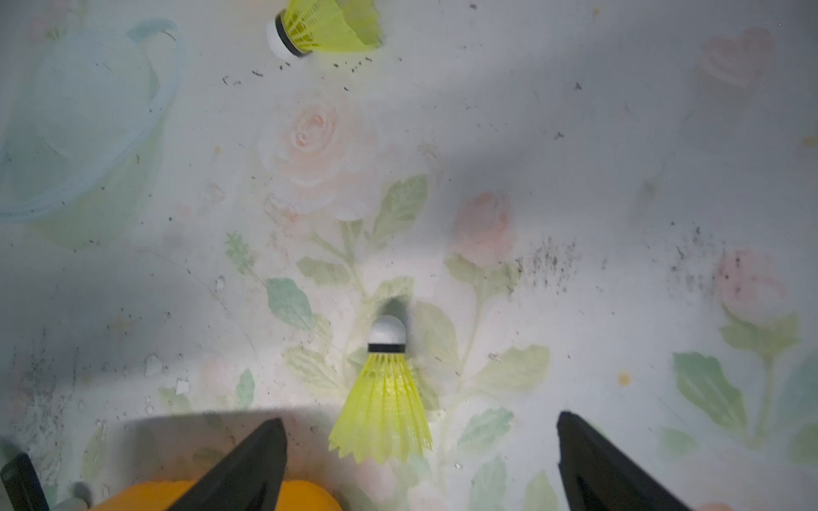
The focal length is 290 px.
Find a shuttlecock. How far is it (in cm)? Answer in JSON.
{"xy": [316, 25], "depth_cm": 19.1}
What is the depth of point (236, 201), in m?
0.243
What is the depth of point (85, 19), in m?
0.274
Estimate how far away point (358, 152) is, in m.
0.222
